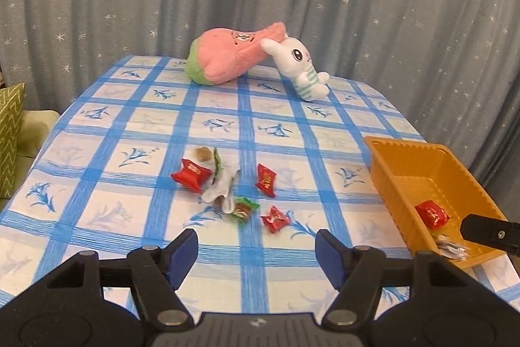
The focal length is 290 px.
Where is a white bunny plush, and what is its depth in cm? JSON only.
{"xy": [292, 57], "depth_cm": 59.5}
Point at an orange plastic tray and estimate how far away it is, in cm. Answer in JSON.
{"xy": [410, 173], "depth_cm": 49.3}
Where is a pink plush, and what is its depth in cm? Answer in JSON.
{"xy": [221, 54], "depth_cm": 58.8}
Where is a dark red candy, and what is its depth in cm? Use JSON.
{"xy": [277, 219], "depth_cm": 35.1}
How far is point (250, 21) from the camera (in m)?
0.78
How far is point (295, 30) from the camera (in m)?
0.81
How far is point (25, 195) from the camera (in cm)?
30.4
